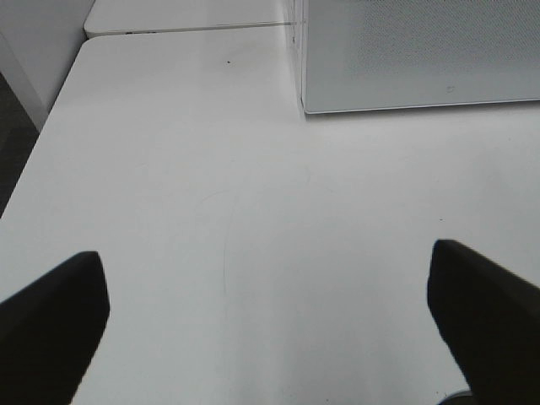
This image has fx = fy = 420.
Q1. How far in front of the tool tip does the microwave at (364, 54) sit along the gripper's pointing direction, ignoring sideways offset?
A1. 38.2 cm

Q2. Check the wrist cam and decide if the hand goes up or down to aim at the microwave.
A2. up

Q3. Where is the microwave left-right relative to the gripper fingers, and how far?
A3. right: 11.3 cm

